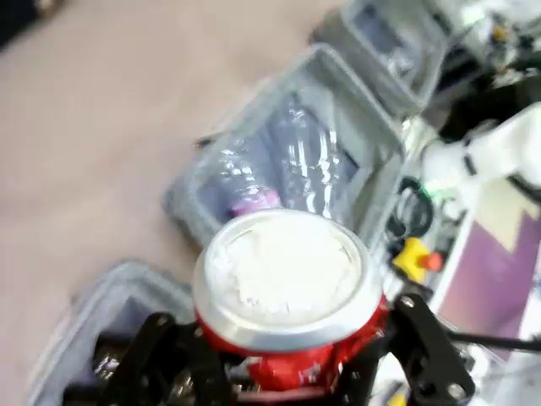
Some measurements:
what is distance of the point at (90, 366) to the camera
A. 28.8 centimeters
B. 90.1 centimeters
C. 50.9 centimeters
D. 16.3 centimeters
A. 28.8 centimeters
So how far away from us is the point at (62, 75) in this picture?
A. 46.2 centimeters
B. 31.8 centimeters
B. 31.8 centimeters
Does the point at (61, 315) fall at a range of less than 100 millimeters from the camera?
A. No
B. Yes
A. No
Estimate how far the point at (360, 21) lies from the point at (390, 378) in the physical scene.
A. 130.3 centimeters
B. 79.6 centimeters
B. 79.6 centimeters
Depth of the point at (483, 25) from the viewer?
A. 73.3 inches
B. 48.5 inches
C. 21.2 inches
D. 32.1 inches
B. 48.5 inches
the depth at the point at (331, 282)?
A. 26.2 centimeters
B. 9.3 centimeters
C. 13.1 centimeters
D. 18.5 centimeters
B. 9.3 centimeters
